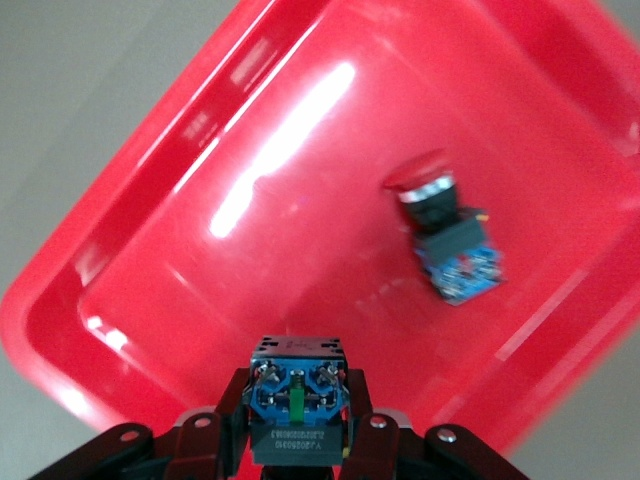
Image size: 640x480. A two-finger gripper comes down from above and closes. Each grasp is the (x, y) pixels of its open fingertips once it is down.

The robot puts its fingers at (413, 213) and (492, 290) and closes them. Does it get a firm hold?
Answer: No

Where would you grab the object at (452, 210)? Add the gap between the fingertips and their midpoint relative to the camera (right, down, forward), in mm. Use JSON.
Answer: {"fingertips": [[392, 248], [486, 204]], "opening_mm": 59, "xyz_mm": [66, -10, 219]}

